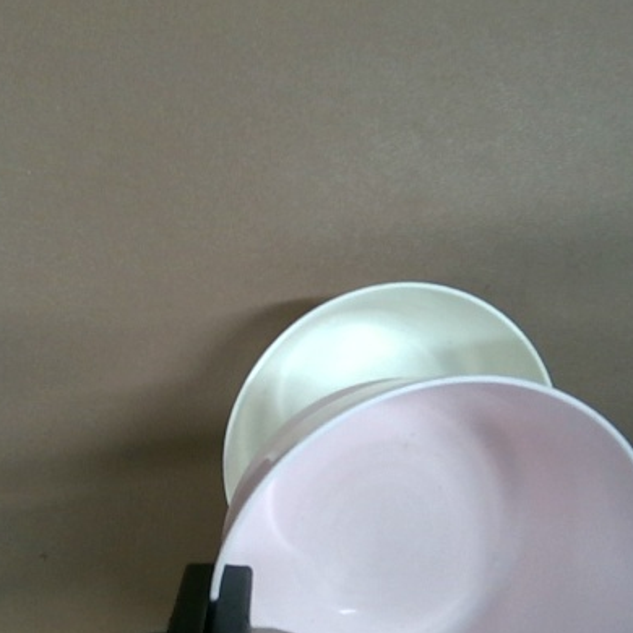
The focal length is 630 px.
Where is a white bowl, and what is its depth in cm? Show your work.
Pixel: (390, 330)
Edge pixels: (229, 417), (505, 317)
Apparent size = √((505 − 229)² + (417 − 317)²) = 294 px
Actual size ≈ 10.7 cm
Distance = focal length × actual size / apparent size = 630 × 10.7 / 294 = 22.9 cm
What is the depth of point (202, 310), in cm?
23.9
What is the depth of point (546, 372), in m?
0.259
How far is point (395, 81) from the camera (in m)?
0.229
